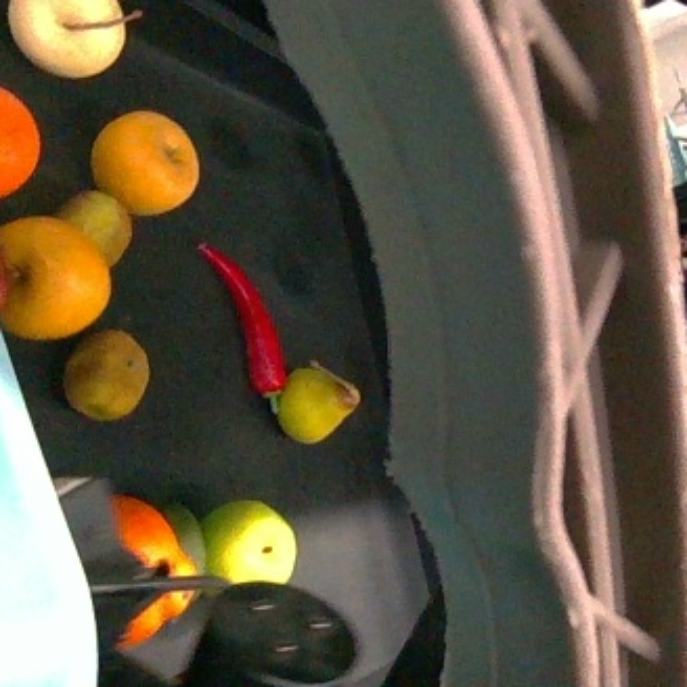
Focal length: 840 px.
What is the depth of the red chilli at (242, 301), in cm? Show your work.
Real size ≈ 13.7 cm
Opposite edges: (223, 253), (278, 391)
Apparent size = √((278 - 223)² + (391 - 253)²) = 149 px
Depth = focal length × real size / apparent size = 840 × 13.7 / 149 = 77.2 cm
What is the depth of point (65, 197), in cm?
62.7
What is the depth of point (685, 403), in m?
0.06
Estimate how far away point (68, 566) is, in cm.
22.6
